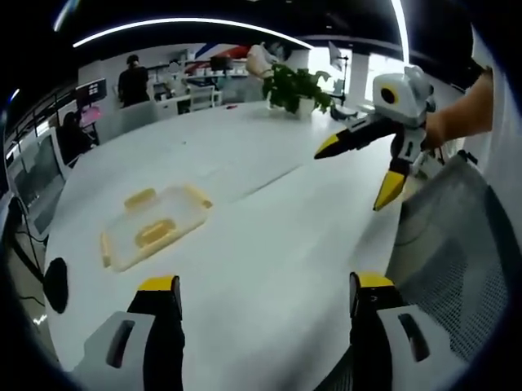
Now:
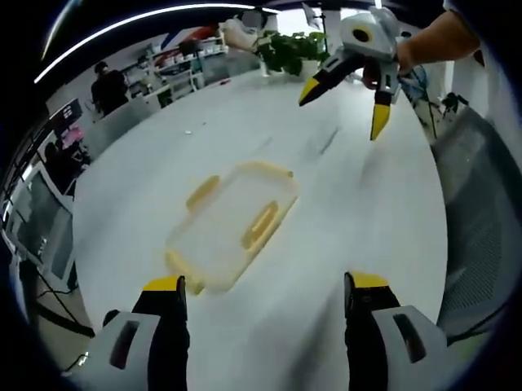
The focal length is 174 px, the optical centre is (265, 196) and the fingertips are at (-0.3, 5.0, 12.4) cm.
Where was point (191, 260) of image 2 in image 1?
[113, 244]
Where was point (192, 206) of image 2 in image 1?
[130, 206]
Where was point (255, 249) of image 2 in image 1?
[149, 250]
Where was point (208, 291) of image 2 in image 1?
[113, 268]
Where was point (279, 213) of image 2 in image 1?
[178, 231]
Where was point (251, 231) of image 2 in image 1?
[141, 235]
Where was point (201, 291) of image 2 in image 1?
[109, 266]
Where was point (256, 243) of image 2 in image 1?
[149, 245]
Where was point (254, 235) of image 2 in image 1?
[146, 240]
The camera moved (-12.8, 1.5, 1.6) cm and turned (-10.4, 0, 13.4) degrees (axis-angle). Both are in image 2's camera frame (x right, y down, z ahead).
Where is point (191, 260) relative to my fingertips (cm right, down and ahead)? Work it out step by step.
Match in image 1: (113, 244)
Lens distortion: too large to triangulate
Depth by eye ≈ 18.8 cm
Right of the camera ≈ -9.1 cm
Down from the camera ≈ 7.8 cm
Offset = (right, down, depth) − fingertips = (-9.1, 7.8, 18.8) − (-0.3, 5.0, 12.4) = (-8.8, 2.8, 6.4) cm
Is that point where the fingertips would close? no
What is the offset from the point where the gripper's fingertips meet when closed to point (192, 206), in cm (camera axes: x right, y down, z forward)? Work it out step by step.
Match in image 1: (130, 206)
Lens distortion: too large to triangulate
Depth by eye ≈ 23.5 cm
Right of the camera ≈ -10.6 cm
Down from the camera ≈ 1.4 cm
Offset = (right, down, depth) − fingertips = (-10.6, 1.4, 23.5) − (-0.3, 5.0, 12.4) = (-10.3, -3.6, 11.1) cm
Is that point where the fingertips would close? no
